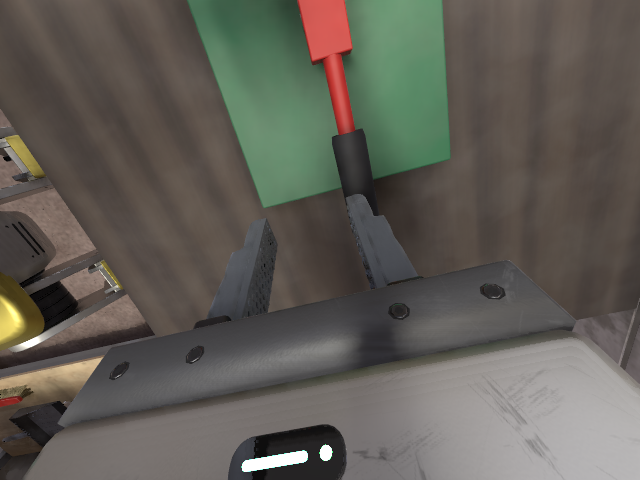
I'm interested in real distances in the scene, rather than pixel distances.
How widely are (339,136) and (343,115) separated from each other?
1.3cm

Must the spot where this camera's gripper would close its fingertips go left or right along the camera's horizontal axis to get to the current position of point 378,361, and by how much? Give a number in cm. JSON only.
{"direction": "right", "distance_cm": 1.7}

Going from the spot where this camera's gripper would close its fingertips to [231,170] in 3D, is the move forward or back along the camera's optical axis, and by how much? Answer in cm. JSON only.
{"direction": "forward", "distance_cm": 8.7}

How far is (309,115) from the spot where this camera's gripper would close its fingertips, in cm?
10.2

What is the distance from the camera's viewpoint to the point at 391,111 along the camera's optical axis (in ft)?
0.66

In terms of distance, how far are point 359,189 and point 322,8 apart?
4.20 inches

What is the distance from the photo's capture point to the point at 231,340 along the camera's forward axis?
0.209 ft

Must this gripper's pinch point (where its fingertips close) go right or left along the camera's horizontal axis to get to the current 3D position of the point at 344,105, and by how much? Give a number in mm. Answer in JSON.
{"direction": "right", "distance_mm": 22}

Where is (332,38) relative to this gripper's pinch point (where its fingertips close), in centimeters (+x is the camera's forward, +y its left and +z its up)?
(0.0, -1.3, 10.9)

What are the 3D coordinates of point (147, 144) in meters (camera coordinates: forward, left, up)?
(0.229, 0.154, 0.085)

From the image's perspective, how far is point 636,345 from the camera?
32.3 centimetres

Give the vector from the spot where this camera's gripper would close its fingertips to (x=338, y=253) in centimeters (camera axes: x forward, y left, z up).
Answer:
(12.3, -2.6, -2.5)

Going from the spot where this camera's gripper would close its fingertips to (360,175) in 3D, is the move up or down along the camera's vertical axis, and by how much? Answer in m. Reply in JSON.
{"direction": "up", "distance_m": 0.034}

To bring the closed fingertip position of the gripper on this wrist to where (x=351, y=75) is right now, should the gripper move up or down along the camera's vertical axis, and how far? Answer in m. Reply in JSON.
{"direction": "up", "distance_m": 0.113}

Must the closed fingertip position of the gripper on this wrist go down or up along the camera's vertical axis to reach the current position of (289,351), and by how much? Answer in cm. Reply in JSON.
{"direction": "down", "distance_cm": 3.6}

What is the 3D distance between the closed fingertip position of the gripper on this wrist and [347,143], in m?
0.06

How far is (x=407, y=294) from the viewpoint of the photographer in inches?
2.43

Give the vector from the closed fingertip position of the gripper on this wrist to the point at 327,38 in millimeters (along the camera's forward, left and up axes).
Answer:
(0, -10, 109)

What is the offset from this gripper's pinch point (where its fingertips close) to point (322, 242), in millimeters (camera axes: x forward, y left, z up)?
(118, -9, -14)
